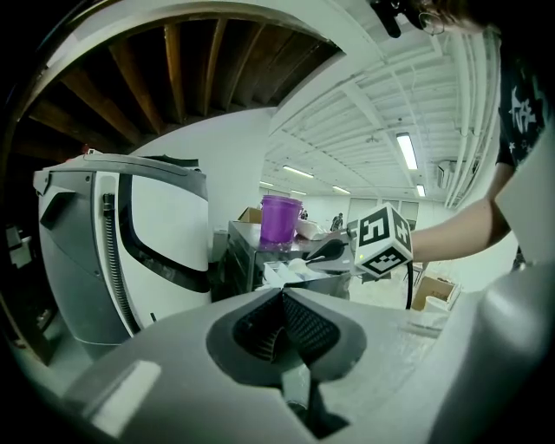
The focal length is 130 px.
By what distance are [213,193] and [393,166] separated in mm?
3879

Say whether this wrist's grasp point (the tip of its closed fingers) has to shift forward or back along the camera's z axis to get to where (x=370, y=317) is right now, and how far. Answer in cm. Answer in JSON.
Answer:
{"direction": "back", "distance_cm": 5.5}

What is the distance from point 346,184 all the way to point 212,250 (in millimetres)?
5137

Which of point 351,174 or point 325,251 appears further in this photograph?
point 351,174

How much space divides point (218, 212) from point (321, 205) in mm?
5768

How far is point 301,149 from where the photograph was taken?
9.279 ft

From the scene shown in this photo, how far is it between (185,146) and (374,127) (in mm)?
2534

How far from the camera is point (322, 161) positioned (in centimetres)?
333.3

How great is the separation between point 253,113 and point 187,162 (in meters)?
1.61

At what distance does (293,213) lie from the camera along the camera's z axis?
48.5 centimetres

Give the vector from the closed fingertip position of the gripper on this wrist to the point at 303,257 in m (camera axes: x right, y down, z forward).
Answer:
(0.079, 0.063, 0.318)

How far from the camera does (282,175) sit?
493.7cm

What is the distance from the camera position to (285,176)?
16.229 ft

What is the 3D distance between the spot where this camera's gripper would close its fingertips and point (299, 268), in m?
0.19

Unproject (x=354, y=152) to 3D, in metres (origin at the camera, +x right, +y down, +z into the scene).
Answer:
(1.718, -1.596, 2.502)

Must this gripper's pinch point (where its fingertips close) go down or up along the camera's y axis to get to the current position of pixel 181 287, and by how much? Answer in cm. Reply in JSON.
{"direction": "down", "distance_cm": 16.4}

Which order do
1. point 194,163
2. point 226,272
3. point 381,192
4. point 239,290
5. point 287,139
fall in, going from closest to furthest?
point 239,290 → point 194,163 → point 226,272 → point 287,139 → point 381,192

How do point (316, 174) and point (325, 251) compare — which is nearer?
point (325, 251)

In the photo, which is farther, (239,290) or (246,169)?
(246,169)

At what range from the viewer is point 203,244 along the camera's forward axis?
459 millimetres

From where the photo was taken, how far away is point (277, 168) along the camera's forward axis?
432.3 cm

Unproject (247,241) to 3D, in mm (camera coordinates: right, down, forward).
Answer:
(-99, 61, 417)

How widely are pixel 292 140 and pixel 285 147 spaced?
456mm

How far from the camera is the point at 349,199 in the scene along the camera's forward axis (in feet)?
19.14

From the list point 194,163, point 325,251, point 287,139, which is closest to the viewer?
point 325,251

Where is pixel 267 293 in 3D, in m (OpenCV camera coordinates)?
(-0.009, 0.057, 0.098)

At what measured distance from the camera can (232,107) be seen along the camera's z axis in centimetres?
126.3
